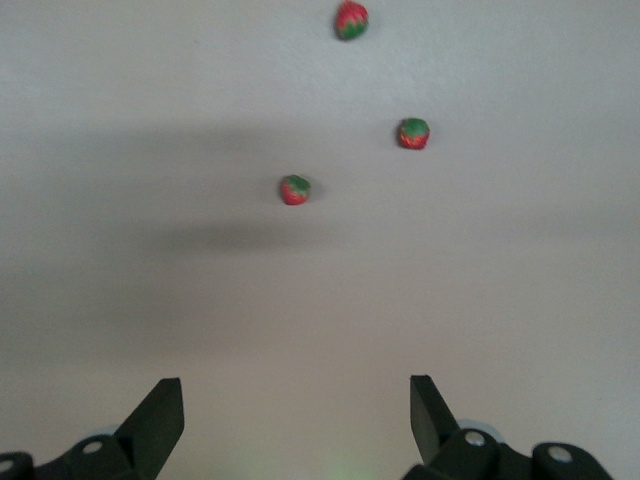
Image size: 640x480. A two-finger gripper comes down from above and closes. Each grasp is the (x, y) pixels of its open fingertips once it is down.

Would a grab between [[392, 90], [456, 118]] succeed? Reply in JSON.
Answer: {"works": false, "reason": "misses"}

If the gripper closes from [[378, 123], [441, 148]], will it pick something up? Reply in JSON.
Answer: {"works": true}

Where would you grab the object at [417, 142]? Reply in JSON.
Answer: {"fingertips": [[402, 157], [421, 109]]}

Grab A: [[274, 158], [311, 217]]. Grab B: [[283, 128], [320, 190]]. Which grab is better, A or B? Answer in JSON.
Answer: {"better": "A", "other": "slips"}

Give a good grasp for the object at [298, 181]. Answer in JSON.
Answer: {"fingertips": [[272, 185], [318, 191]]}

